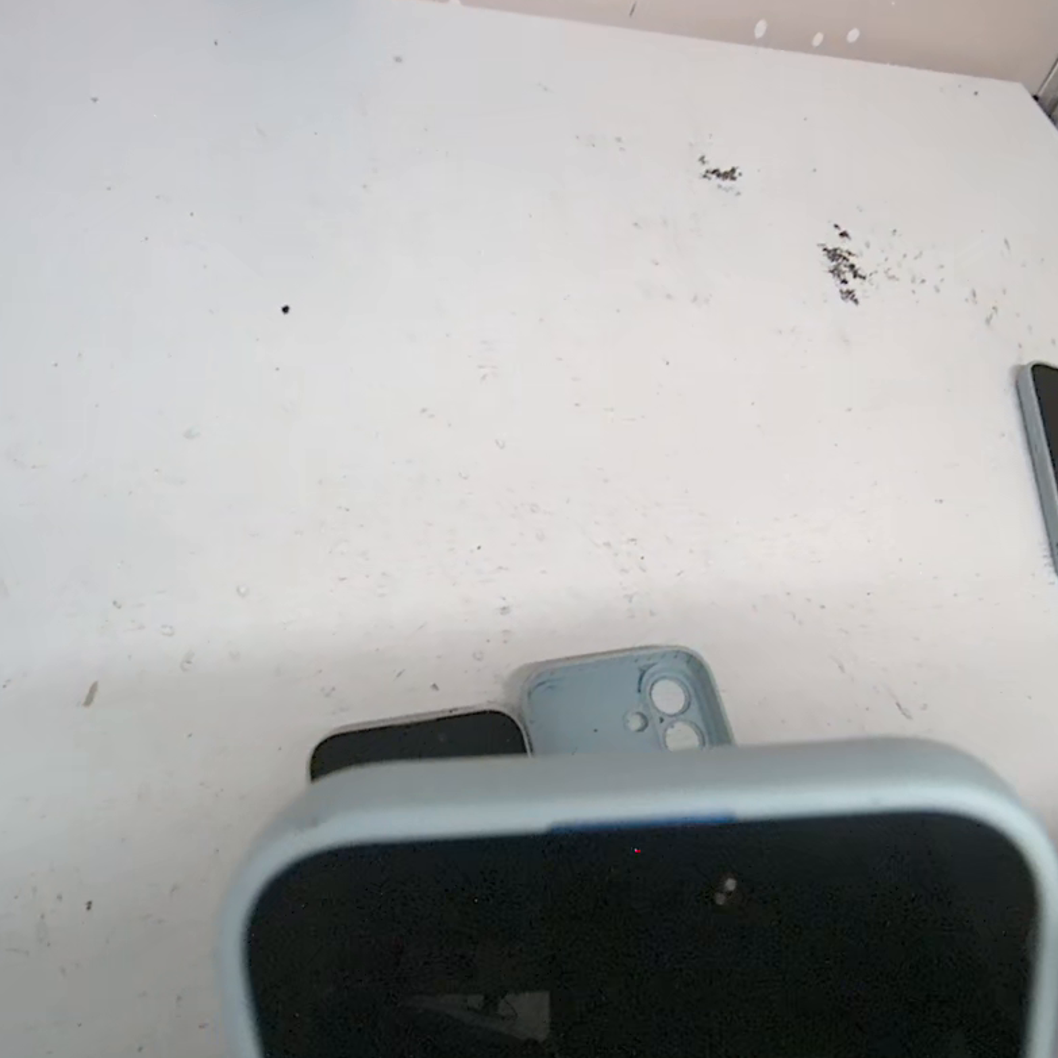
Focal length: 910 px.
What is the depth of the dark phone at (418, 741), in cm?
29.1
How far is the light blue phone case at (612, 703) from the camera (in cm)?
35.4
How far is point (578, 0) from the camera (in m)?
0.596
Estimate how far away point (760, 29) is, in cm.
65.3
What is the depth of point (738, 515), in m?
0.409
